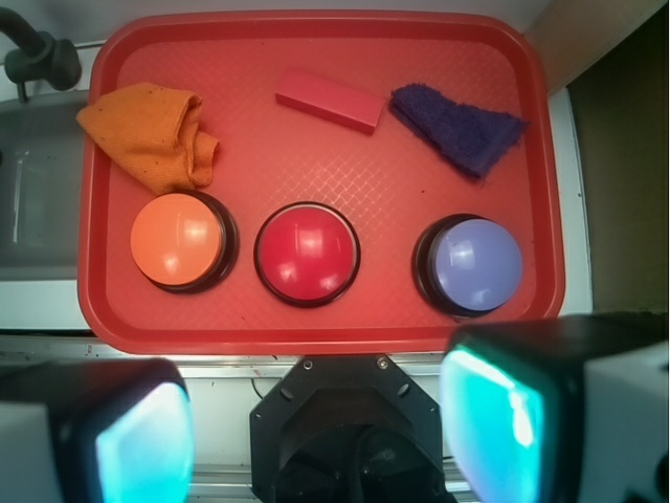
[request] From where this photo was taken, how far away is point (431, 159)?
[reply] ~29.6 cm
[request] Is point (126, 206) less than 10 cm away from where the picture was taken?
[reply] No
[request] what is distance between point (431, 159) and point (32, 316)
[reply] ~37.6 cm
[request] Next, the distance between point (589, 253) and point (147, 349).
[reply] ~39.6 cm
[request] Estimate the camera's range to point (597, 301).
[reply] ~29.6 cm
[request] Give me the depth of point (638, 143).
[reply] ~24.5 cm
